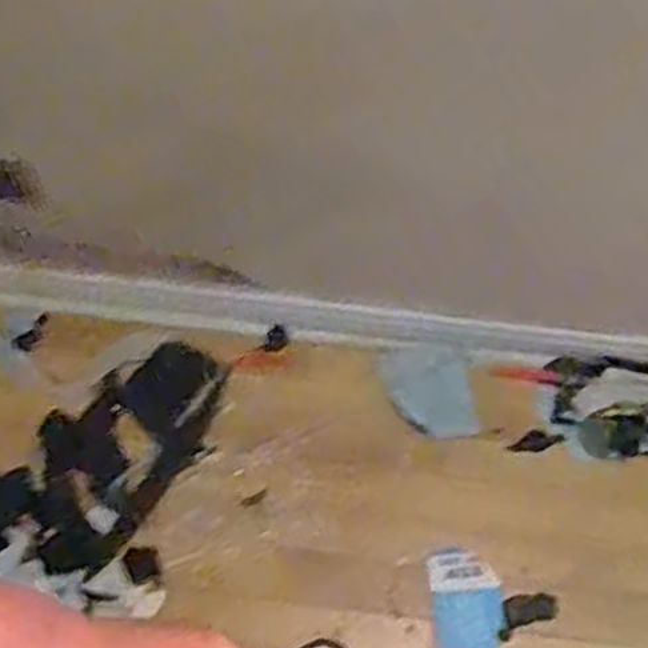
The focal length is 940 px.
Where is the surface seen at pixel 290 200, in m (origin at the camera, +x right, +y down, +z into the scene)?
(-0.050, -0.181, 1.373)

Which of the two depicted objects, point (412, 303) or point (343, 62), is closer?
point (343, 62)

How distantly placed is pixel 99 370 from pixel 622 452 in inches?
32.05

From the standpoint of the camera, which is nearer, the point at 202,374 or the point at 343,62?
the point at 343,62

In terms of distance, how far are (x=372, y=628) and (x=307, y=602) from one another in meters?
0.097

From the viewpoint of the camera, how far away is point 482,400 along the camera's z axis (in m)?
1.475

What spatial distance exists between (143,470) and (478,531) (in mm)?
507

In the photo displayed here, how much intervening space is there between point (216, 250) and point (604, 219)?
0.583 meters

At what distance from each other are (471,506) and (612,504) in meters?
0.206

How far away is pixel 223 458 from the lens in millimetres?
1460

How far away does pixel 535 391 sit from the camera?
1483 mm

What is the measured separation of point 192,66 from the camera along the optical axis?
1181 millimetres

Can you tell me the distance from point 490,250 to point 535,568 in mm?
462

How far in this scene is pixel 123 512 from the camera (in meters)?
1.421

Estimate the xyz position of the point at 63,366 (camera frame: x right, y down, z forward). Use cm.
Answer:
(-41.5, 6.5, 151.8)

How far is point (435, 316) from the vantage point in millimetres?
1479

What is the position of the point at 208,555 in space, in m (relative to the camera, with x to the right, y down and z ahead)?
(-0.166, 0.329, 1.397)

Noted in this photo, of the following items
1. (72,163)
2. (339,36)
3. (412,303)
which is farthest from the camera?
(412,303)

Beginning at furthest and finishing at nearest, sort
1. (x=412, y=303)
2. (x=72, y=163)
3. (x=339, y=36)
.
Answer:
(x=412, y=303) > (x=72, y=163) > (x=339, y=36)

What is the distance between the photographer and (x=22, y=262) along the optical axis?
57.49 inches

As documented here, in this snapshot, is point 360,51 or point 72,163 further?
point 72,163

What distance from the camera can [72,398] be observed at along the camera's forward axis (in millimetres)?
1506

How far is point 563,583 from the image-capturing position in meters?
1.373
